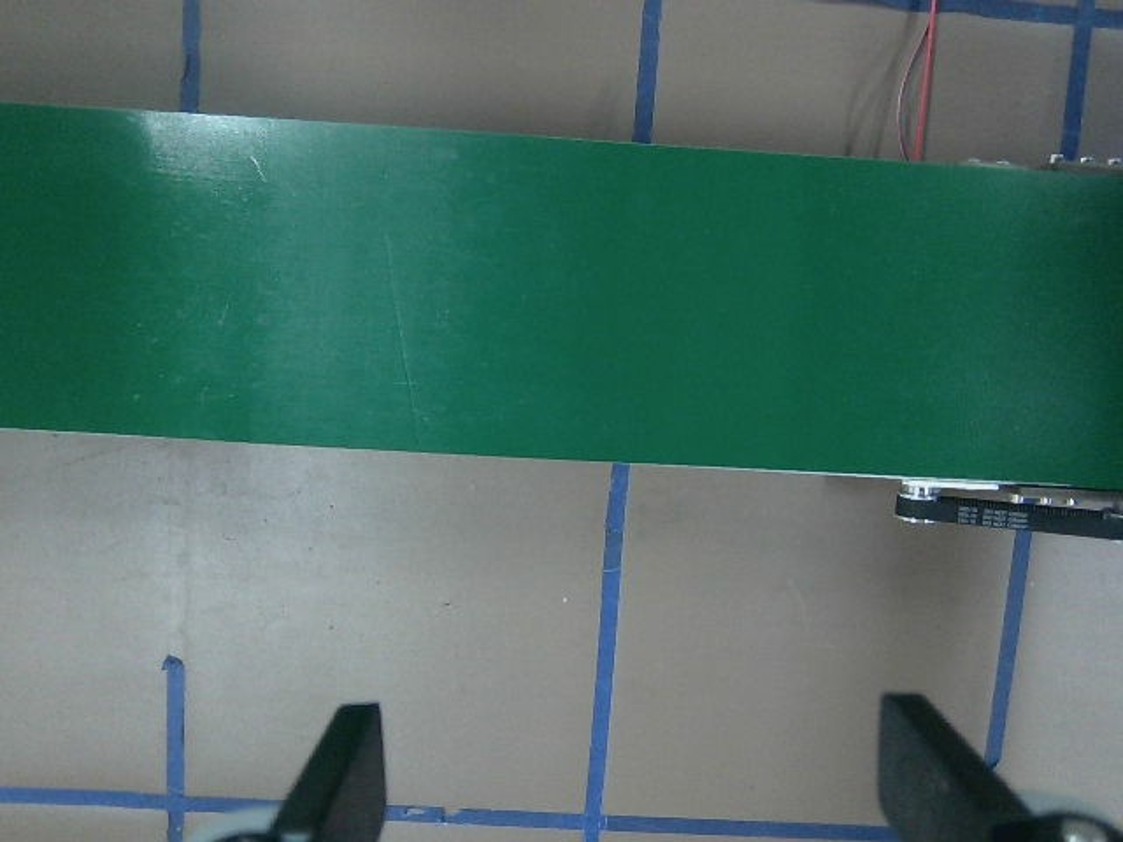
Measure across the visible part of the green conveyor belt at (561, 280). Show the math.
Actual span ≈ 14.5 cm
Endpoints: (551, 456), (570, 141)
Span in the image = √((570 - 551)² + (456 - 141)²) = 316 px
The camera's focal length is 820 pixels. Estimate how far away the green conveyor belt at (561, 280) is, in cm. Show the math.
Distance = focal length × actual span / span in the image = 820 × 14.5 / 316 = 37.6 cm
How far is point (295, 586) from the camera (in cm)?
46.5
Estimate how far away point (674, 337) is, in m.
0.38
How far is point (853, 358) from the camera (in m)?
0.39
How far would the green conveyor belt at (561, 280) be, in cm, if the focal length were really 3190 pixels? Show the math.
Distance = focal length × actual span / span in the image = 3190 × 14.5 / 316 = 146.4 cm
